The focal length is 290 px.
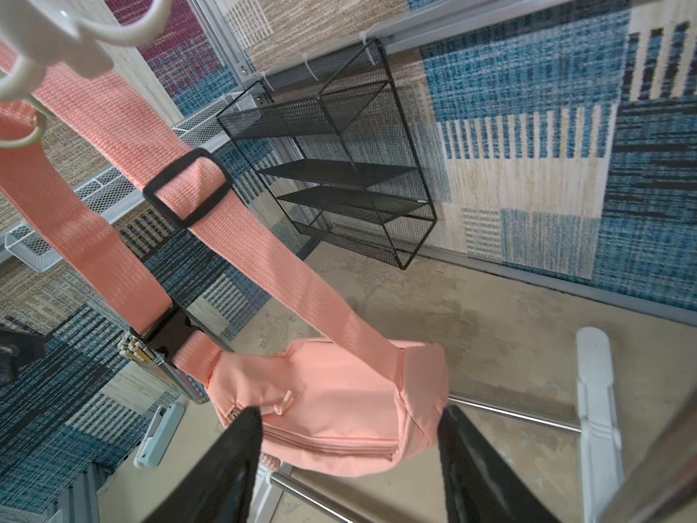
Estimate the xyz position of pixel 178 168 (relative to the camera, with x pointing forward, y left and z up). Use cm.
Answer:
(16.7, 9.7, 5.0)

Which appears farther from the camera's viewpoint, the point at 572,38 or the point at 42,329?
the point at 42,329

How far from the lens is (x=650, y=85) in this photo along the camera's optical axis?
283 mm

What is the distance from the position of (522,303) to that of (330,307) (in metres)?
0.388

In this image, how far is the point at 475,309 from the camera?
0.497 m

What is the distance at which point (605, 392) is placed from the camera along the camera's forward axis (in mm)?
316

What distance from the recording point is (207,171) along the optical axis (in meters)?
0.176

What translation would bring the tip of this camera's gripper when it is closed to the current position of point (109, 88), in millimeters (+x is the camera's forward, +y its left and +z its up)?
(57, 126, 134)

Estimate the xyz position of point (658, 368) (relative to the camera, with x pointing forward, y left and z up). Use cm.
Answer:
(34.6, -36.7, -11.9)

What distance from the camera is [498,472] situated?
0.067 m

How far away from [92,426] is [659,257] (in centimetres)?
102.0

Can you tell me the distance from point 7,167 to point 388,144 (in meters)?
0.480

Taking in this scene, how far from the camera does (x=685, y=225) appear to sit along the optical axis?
13.30 inches

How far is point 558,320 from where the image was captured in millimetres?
430

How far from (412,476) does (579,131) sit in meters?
0.446

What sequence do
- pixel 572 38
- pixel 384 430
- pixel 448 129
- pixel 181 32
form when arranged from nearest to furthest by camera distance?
pixel 384 430 < pixel 572 38 < pixel 448 129 < pixel 181 32

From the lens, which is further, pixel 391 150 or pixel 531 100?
pixel 391 150

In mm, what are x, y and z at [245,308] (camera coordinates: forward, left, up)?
(788, 276, -117)

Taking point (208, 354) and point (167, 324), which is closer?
point (167, 324)

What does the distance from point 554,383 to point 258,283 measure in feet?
1.314

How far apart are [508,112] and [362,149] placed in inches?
11.05

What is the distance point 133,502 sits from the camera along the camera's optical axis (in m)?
0.522

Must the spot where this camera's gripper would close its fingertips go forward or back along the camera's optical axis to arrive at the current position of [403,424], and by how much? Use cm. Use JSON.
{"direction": "forward", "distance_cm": 14.3}

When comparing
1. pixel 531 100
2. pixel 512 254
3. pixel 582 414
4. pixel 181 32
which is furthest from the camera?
pixel 181 32

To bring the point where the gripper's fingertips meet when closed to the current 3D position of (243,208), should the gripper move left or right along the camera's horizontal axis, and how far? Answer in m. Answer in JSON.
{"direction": "left", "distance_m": 0.071}

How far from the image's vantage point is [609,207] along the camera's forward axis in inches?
14.87

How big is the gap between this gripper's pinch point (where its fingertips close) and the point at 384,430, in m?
0.204
